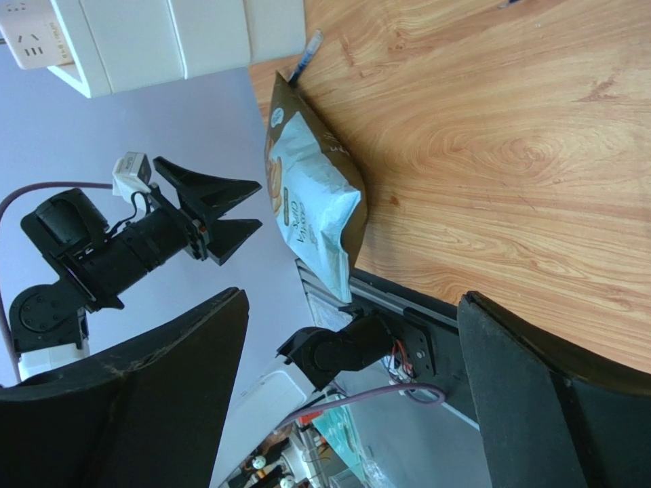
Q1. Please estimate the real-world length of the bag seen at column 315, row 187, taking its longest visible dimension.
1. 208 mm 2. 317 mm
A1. 2. 317 mm

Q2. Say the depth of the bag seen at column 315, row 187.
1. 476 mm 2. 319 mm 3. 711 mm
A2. 1. 476 mm

